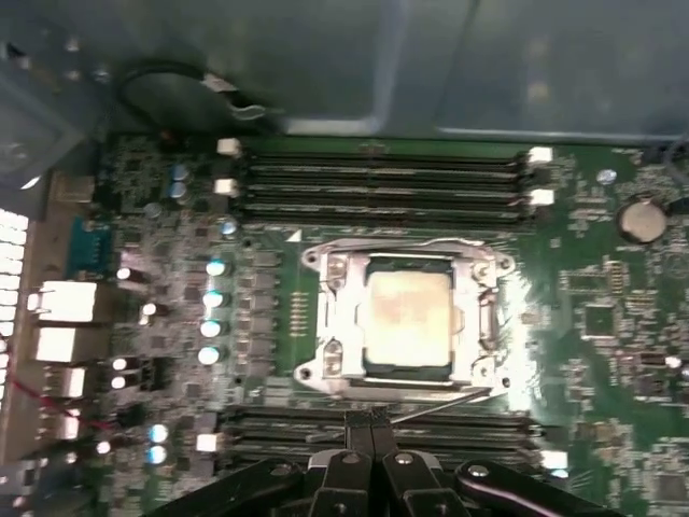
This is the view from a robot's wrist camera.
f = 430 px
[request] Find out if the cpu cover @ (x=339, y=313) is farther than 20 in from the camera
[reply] no
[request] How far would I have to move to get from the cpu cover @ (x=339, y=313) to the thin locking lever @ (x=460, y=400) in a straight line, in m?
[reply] 0.068 m
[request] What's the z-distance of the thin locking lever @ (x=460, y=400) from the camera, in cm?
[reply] 19.7 cm
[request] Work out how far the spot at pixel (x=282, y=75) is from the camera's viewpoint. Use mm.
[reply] 177 mm
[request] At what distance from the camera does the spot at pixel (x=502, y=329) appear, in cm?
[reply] 20.3 cm
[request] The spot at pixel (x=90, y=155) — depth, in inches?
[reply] 8.3 in
